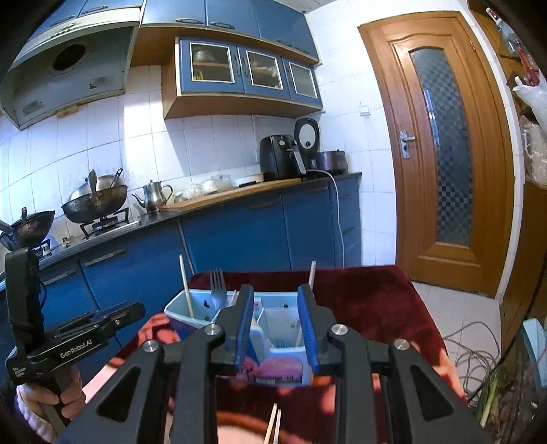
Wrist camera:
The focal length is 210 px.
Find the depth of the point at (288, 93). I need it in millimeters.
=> ~1125 mm
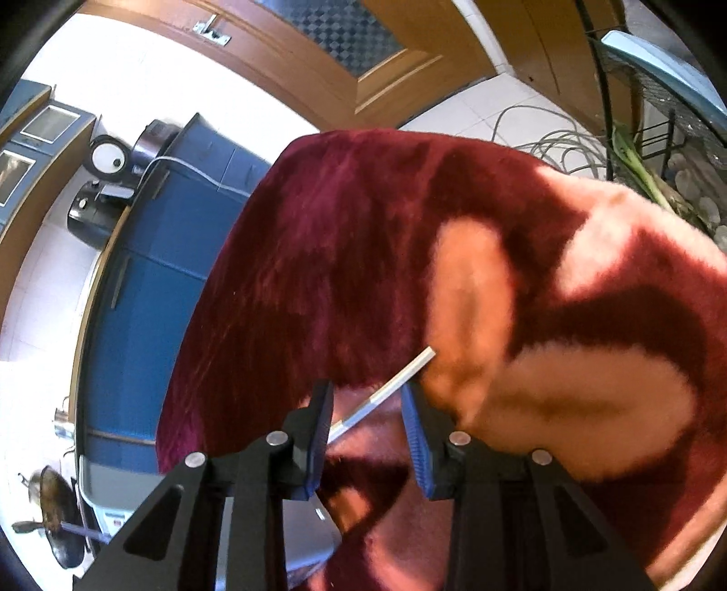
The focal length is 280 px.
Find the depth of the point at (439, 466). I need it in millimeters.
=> ~69 mm
